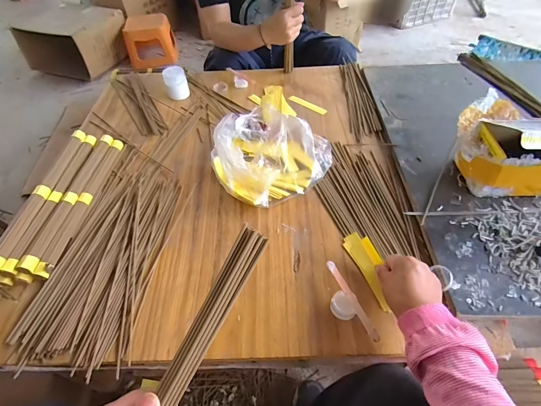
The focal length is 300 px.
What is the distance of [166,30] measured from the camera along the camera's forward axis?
1735mm

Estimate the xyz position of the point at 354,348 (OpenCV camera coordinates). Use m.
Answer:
(0.112, 0.195, 0.405)

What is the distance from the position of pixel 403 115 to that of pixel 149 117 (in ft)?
1.972

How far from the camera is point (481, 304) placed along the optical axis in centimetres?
41.3

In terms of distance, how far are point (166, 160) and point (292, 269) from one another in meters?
0.360

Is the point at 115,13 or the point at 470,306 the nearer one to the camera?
the point at 470,306

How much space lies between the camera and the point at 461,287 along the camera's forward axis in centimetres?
43.2

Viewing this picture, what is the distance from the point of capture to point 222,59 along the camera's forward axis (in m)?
0.920

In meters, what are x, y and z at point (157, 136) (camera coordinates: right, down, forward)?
(-0.261, -0.152, 0.696)

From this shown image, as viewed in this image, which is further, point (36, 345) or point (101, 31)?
point (101, 31)

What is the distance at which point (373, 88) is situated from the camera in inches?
30.59

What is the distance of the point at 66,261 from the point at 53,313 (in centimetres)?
8.5

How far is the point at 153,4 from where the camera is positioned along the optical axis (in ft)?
6.232

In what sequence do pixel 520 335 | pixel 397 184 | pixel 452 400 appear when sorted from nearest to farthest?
pixel 452 400 < pixel 397 184 < pixel 520 335

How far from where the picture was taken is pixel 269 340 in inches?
16.39

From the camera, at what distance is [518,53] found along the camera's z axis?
1234 millimetres

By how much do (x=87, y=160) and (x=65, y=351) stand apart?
0.359 m

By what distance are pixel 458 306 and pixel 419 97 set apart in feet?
1.703

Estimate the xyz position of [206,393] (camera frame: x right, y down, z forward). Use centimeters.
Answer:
(-15.8, 46.6, 74.2)

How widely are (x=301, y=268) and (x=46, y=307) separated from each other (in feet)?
1.239

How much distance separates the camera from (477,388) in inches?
10.85

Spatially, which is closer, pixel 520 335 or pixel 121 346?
pixel 121 346

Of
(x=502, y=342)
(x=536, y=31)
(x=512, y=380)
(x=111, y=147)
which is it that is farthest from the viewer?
(x=536, y=31)
